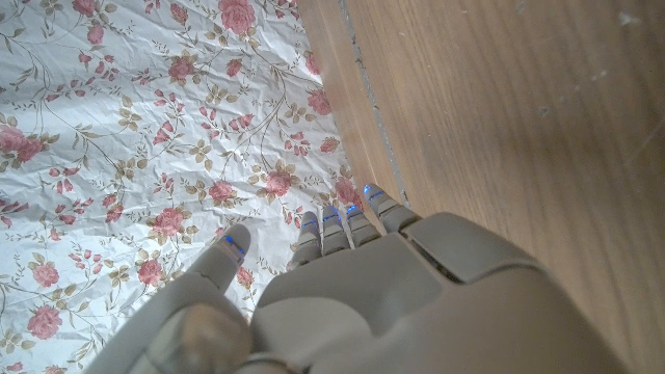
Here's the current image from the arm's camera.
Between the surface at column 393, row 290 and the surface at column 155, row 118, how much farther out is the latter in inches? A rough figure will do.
18 inches
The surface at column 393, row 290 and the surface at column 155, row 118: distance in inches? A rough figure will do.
25 inches
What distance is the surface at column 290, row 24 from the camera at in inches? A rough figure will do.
22 inches
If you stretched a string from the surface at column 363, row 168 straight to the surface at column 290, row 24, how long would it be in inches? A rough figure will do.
15 inches
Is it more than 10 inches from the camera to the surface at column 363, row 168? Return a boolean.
true
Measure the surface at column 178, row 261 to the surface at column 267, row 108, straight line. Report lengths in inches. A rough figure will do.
14 inches
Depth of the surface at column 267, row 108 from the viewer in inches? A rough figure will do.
21 inches
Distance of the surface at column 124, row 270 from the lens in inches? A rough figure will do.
19 inches
